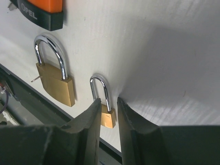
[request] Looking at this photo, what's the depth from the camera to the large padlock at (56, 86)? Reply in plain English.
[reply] Roughly 7.4 inches.
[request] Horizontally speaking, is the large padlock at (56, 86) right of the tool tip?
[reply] no
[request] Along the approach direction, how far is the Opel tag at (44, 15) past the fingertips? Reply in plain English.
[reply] About 1.3 inches along the axis.
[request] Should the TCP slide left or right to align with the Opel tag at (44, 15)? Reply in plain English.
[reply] Confirmed: left.
